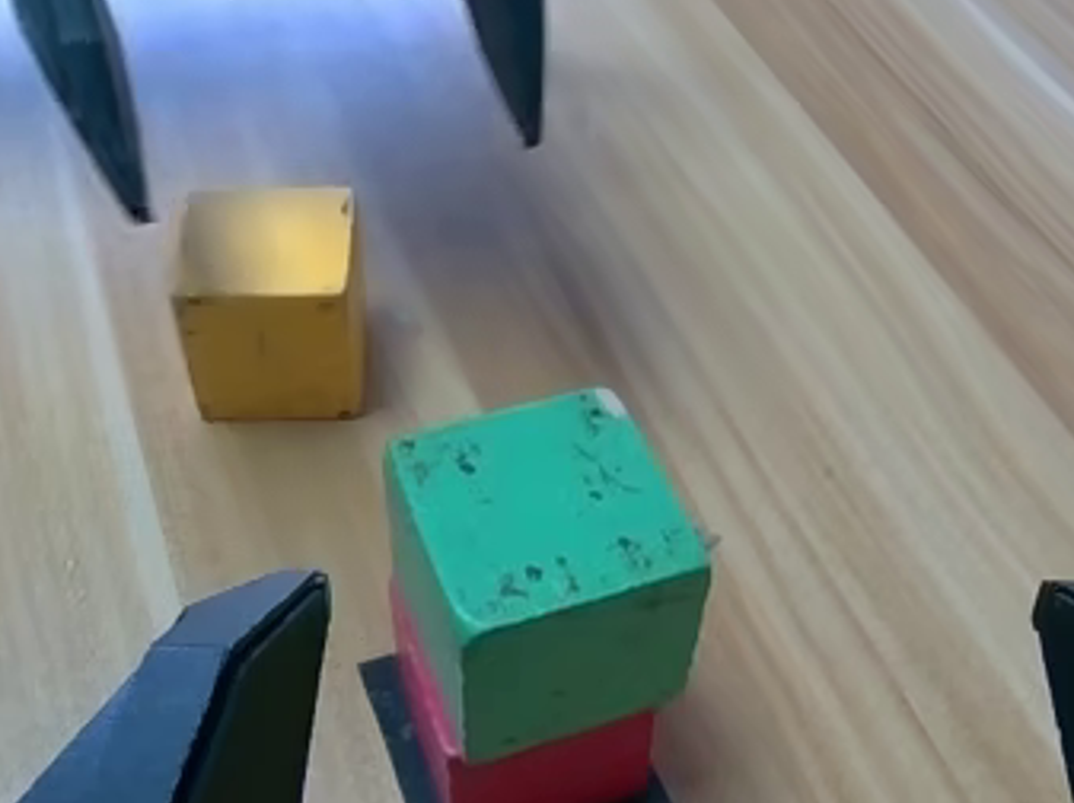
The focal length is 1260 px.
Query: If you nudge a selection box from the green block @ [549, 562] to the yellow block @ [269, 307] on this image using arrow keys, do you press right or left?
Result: left
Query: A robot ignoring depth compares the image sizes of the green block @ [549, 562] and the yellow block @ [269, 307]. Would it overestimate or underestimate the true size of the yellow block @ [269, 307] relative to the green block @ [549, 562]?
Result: underestimate
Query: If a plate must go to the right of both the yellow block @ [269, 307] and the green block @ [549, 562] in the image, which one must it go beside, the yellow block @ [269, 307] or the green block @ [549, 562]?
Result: the green block
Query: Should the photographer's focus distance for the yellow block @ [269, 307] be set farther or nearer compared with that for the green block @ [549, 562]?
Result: farther
